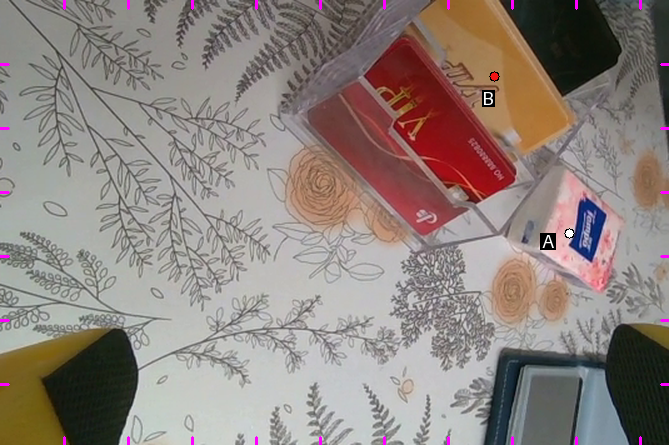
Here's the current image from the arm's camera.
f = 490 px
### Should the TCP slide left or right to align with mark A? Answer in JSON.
{"estimate": "right"}

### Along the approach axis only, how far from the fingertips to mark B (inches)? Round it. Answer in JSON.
{"estimate_in": 6}

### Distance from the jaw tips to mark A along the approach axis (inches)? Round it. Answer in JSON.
{"estimate_in": 7}

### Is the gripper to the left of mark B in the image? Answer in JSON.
{"estimate": true}

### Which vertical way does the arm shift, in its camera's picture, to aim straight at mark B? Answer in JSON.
{"estimate": "up"}

